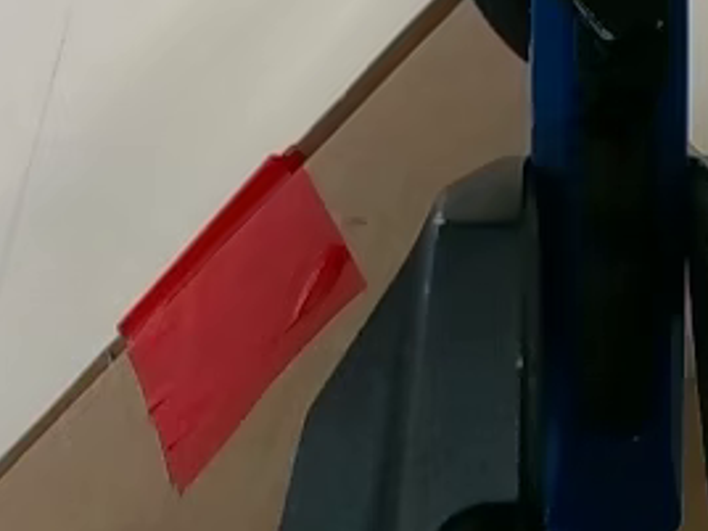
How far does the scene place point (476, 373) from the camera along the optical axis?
2.62 inches

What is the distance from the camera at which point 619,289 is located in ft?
0.296

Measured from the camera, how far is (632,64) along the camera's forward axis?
84 mm

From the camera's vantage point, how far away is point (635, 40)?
3.29 inches

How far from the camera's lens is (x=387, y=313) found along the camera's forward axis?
7.5 cm

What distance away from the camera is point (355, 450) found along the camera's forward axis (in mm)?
67

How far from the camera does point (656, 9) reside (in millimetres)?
82

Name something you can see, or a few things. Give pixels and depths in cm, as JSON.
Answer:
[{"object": "thin dark-blue cutter", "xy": [611, 154], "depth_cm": 8.7}]

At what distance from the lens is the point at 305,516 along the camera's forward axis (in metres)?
0.065
